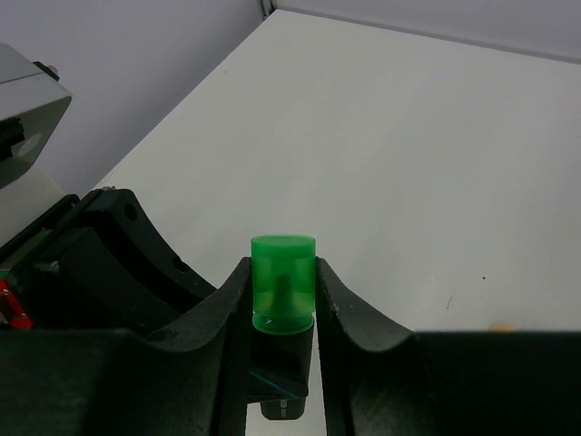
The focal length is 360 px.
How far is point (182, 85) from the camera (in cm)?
68.1
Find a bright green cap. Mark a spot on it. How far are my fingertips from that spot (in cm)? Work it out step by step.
Where the fingertips would meet: at (284, 268), depth ≈ 14.9 cm
Bright green cap: at (283, 258), depth ≈ 13.5 cm
Ahead = object depth − fingertip depth = 13.5 − 14.9 = -1.4 cm
Right of the fingertips ≈ 0.0 cm
Down from the fingertips ≈ -0.6 cm
Straight-line distance = √(ahead² + right² + down²) = √((-1.4)² + 0.0² + (-0.6)²) = 1.5 cm
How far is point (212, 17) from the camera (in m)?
0.674
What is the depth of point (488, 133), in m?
0.451
